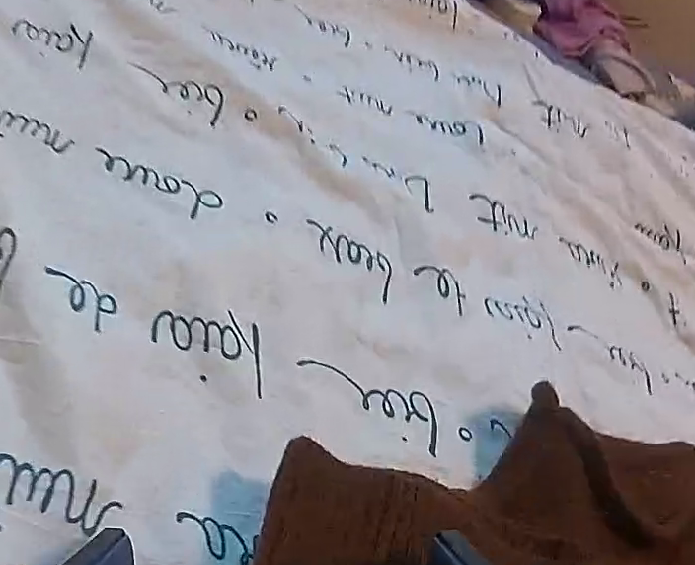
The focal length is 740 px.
between point (429, 364) and the small brown knit garment at (590, 530) which is further from camera
Return JSON. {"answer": "point (429, 364)"}
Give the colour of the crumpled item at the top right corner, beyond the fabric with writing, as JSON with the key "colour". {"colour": "pink"}
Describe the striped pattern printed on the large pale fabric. The large pale fabric isn't striped; it is printed with lines of dark handwriting-style script.
Point (500, 166) or point (408, 265): which one is farther away from the camera? Return JSON. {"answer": "point (500, 166)"}
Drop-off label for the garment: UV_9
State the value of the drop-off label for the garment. The drop-off label for the garment is UV_9.
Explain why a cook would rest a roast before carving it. Resting lets the juices settle back through the meat, so less runs out when it is carved.
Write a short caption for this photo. A folded piece of clothing lies on a pale sheet covered in cursive lettering, with gripper tips at the bottom edge.
